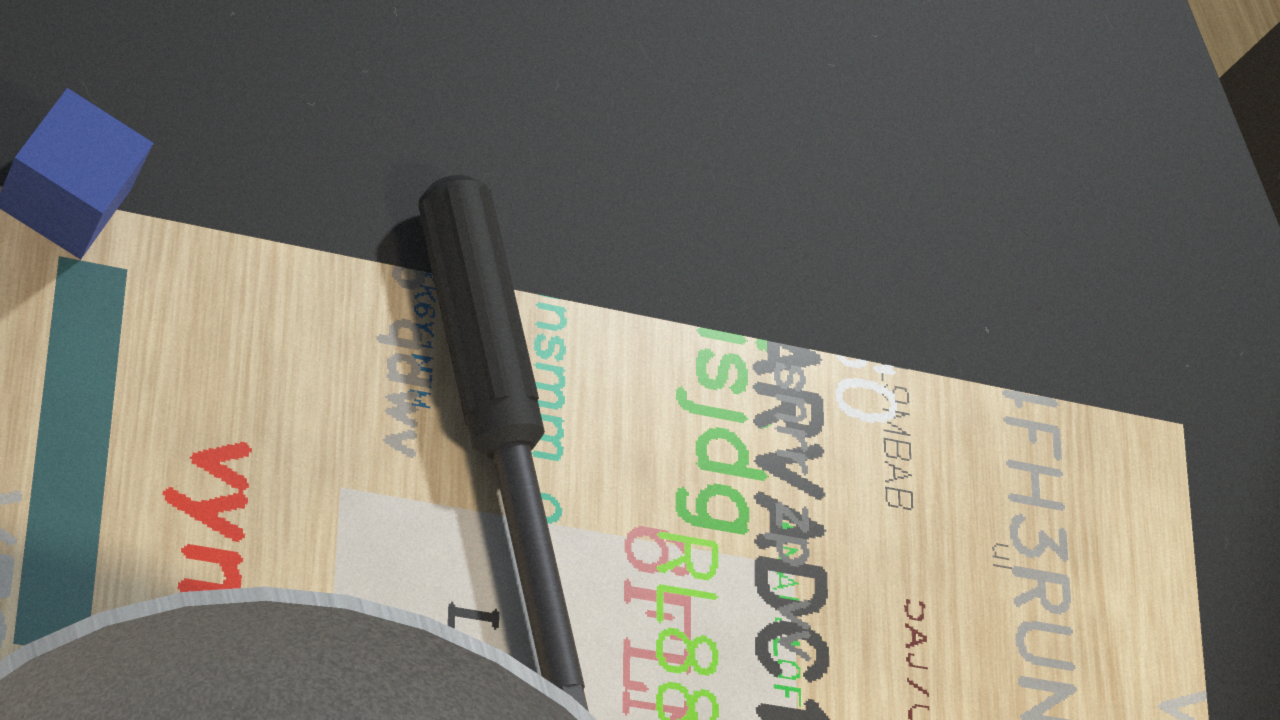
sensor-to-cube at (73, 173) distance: 65.2 cm
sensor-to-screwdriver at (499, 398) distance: 67.6 cm
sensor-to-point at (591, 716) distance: 58.6 cm
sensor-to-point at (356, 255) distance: 69.9 cm
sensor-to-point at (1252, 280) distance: 80.8 cm
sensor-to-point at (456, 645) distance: 58.1 cm
